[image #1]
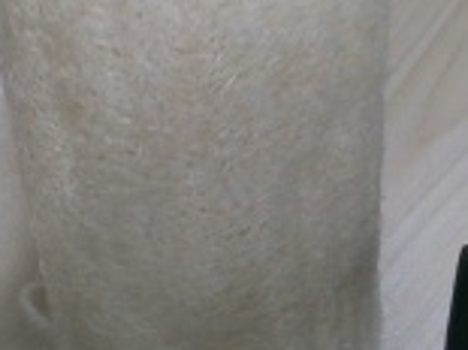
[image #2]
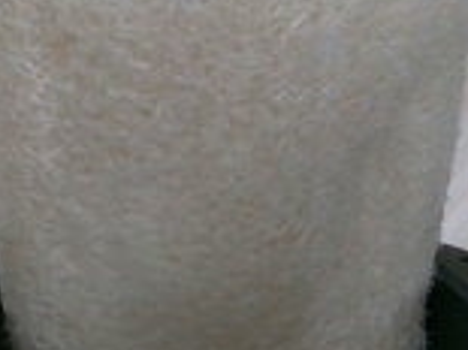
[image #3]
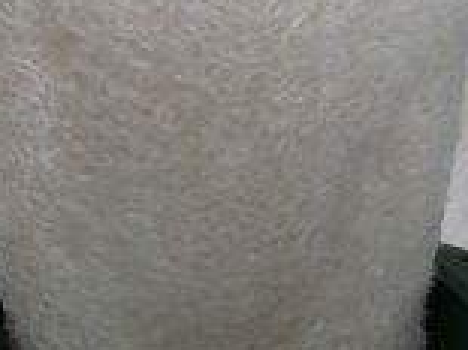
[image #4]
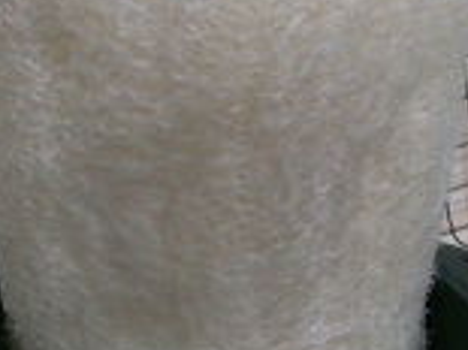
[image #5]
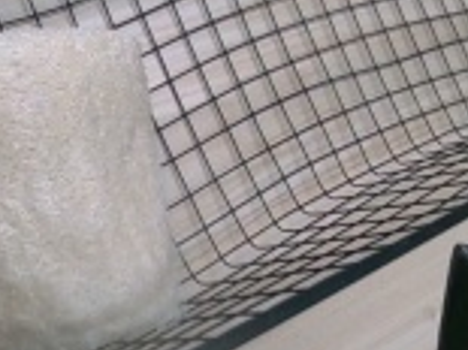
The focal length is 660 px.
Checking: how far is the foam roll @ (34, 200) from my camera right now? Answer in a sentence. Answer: From the viewpoint of this photo, the foam roll @ (34, 200) is 14.1 cm away.
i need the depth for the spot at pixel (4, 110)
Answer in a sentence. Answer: The camera is separated from the spot at pixel (4, 110) by 14.2 cm.
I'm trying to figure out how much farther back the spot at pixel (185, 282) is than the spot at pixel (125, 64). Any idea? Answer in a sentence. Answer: The additional distance from the camera to the spot at pixel (185, 282), beyond the spot at pixel (125, 64), is 6.0 cm.
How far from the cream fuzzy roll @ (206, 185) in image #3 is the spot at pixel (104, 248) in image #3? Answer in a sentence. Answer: The spot at pixel (104, 248) in image #3 and the cream fuzzy roll @ (206, 185) in image #3 are 1.2 cm apart.
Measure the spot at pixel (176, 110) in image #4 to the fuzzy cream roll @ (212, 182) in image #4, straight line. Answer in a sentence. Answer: The straight-line distance between the spot at pixel (176, 110) in image #4 and the fuzzy cream roll @ (212, 182) in image #4 is 0.7 cm.
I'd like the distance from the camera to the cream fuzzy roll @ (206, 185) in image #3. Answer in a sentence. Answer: The distance from the camera to the cream fuzzy roll @ (206, 185) in image #3 is 5.7 cm.
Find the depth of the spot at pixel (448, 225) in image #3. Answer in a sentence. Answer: Along the camera's viewing axis, the spot at pixel (448, 225) in image #3 is 21.6 cm out.
